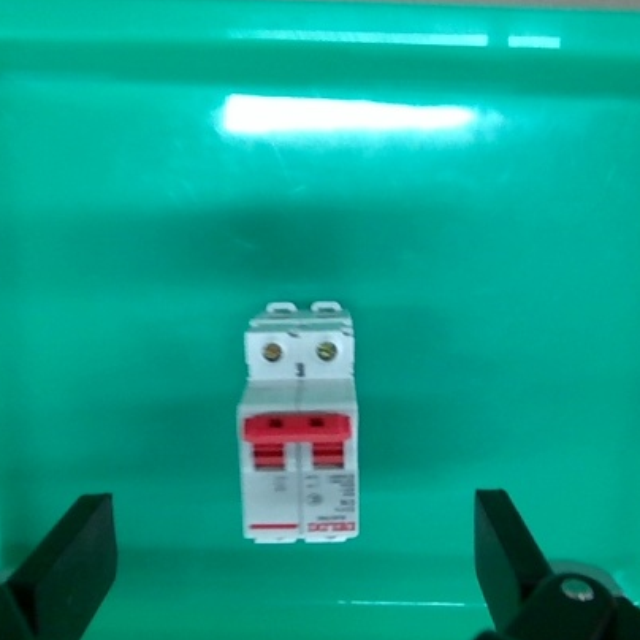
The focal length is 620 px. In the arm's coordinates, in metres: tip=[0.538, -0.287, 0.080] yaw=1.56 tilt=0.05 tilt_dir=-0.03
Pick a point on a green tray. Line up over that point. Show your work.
Green tray: at (558, 209)
Where the gripper would land: (298, 464)
Gap right in the picture ~ 0.098 m
Gap up in the picture ~ 0.073 m
Picture right, in the arm's axes = (cos(yaw), sin(yaw)) = (cos(1.56), sin(1.56)) = (0.011, 1.000)
Picture up, in the arm's axes = (-sin(yaw), cos(yaw)) = (-1.000, 0.011)
Move = gap right * picture right + gap up * picture up = 0.098 * (0.011, 1.000) + 0.073 * (-1.000, 0.011) = (-0.072, 0.099) m
New position = tip + move = (0.538, -0.287) + (-0.072, 0.099) = (0.466, -0.188) m
Distance to move = sqrt((-0.072)**2 + 0.099**2) = 0.122 m
Lined up already (within 0.02 m)? 0.122 >= 0.02, so no
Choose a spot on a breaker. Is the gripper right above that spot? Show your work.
Breaker: at (297, 412)
Where the gripper would land: (298, 464)
Gap right in the picture ~ 0.001 m
Gap up in the picture ~ 0.017 m
Picture right, in the arm's axes = (cos(yaw), sin(yaw)) = (cos(1.56), sin(1.56)) = (0.011, 1.000)
Picture up, in the arm's axes = (-sin(yaw), cos(yaw)) = (-1.000, 0.011)
Move = gap right * picture right + gap up * picture up = 0.001 * (0.011, 1.000) + 0.017 * (-1.000, 0.011) = (-0.017, 0.001) m
New position = tip + move = (0.538, -0.287) + (-0.017, 0.001) = (0.521, -0.286) m
Distance to move = sqrt((-0.017)**2 + 0.001**2) = 0.017 m
Lined up (within 0.02 m)? 0.017 < 0.02, so yes
